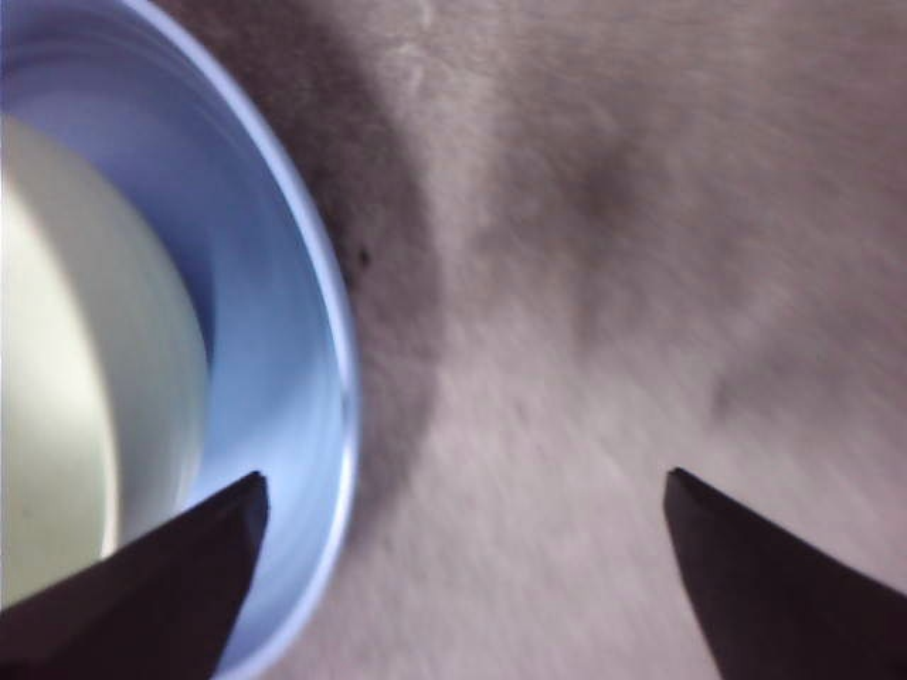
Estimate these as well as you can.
Would you need to slide right to line up with the bowl at (102, 74)? (yes/no)
=> No
camera to the bowl at (102, 74) distance pls
=> Estimated at 17.5cm.
